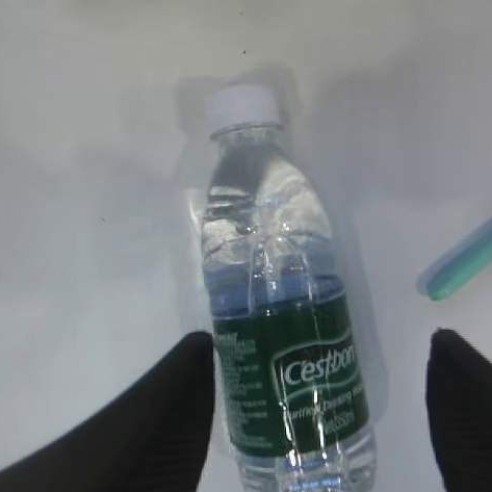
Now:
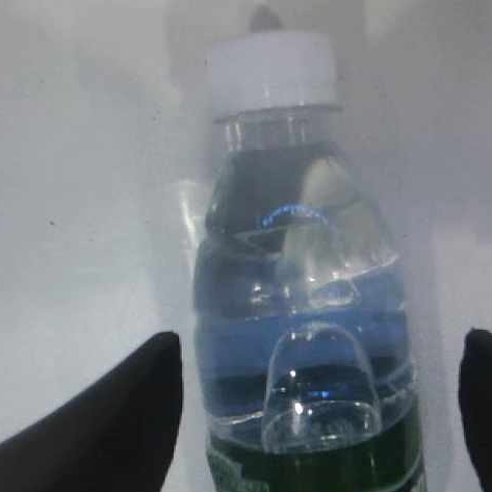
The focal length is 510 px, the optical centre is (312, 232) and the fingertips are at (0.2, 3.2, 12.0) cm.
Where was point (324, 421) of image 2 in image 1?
[284, 292]
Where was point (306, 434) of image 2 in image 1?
[274, 300]
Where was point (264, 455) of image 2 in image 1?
[250, 319]
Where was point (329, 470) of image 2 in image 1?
[288, 322]
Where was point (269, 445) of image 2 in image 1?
[253, 313]
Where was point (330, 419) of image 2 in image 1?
[287, 291]
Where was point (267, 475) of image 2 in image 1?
[253, 334]
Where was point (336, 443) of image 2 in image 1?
[292, 305]
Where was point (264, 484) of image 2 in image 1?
[252, 340]
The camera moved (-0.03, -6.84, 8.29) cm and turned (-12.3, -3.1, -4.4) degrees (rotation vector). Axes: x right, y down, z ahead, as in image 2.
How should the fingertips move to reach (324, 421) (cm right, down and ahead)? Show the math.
Match in image 1: (284, 292)
Lens distortion: small
Without the rotation = (284, 292) rotated by (12.3, 3.1, 4.4) degrees = (311, 181)
Parallax in y = 181 - 421 = -240 px
Pixels from centre = 181 - 232 = -51 px
Depth = (focal length * move down - pixels from centre * move ahead) / parallax = (510 * (-6.84) - (-51) * 8.29) / (-240) = (-3488.4 - (-422.79)) / (-240) = -3065.61 / (-240) = 12.8 cm
Right of the camera = (x - centre x) * depth / focal length = (324 - 312) * 12.8 / 510 = 0.3 cm
Down from the camera = (y - centre y) * depth / focal length = (421 - 232) * 12.8 / 510 = 4.7 cm
Offset = (right, down, depth) - fingertips = (0.3, 4.7, 12.8) - (0.2, 3.2, 12.0) = (0.1, 1.5, 0.8) cm
Between the fingers? maybe
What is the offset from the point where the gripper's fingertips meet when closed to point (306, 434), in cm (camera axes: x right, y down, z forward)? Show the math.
Match in image 1: (274, 300)
Lens distortion: small
Without the rotation = (274, 300) rotated by (12.3, 3.1, 4.4) degrees = (301, 188)
Parallax in y = 188 - 434 = -246 px
Pixels from centre = 188 - 232 = -44 px
Depth = (focal length * move down - pixels from centre * move ahead) / parallax = (510 * (-6.84) - (-44) * 8.29) / (-246) = (-3488.4 - (-364.76)) / (-246) = -3123.64 / (-246) = 12.7 cm
Right of the camera = (x - centre x) * depth / focal length = (306 - 312) * 12.7 / 510 = -0.1 cm
Down from the camera = (y - centre y) * depth / focal length = (434 - 232) * 12.7 / 510 = 5.0 cm
Offset = (right, down, depth) - fingertips = (-0.1, 5.0, 12.7) - (0.2, 3.2, 12.0) = (-0.3, 1.8, 0.7) cm
Between the fingers? no
